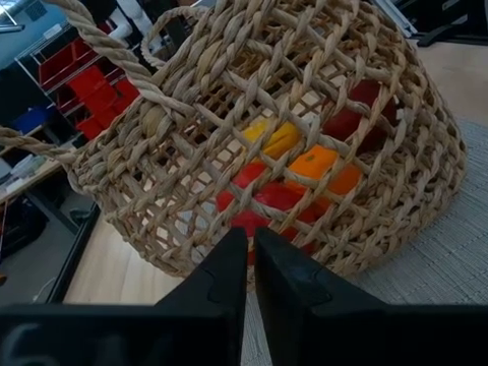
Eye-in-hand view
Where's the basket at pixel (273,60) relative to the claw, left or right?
right
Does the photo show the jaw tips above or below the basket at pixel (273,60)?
below
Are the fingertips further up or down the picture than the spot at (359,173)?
down
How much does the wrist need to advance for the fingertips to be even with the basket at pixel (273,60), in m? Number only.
0.104
